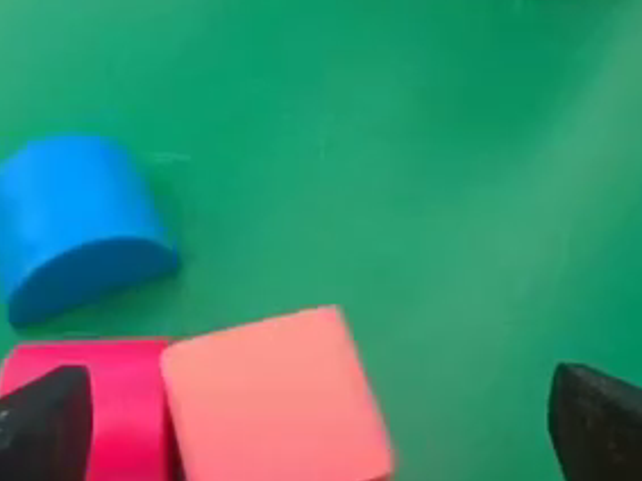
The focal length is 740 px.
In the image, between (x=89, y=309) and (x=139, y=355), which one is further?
(x=89, y=309)

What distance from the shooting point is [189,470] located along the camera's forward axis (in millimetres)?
102

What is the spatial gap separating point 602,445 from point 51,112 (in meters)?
0.15

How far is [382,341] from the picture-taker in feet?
0.49

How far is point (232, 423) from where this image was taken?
106 millimetres

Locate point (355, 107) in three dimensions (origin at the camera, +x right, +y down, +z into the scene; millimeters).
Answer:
(8, -33, 186)

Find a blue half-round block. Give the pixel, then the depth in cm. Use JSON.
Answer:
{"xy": [75, 228], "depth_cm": 13.8}

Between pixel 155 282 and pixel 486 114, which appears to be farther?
pixel 486 114

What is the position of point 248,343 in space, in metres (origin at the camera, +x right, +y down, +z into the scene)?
(-0.011, 0.016, 0.112)

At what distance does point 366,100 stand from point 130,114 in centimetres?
5.9

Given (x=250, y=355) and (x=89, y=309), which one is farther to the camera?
(x=89, y=309)

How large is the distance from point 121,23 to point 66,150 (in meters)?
0.07

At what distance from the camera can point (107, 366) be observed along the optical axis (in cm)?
12.1

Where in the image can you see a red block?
(98, 439)

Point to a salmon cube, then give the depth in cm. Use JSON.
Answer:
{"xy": [273, 425], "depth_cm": 10.6}

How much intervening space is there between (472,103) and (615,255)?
0.05 metres

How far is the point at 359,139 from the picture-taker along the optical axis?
18.0 centimetres

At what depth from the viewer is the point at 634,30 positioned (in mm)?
203

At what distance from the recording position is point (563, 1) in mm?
209

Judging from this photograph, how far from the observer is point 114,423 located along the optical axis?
0.12 metres
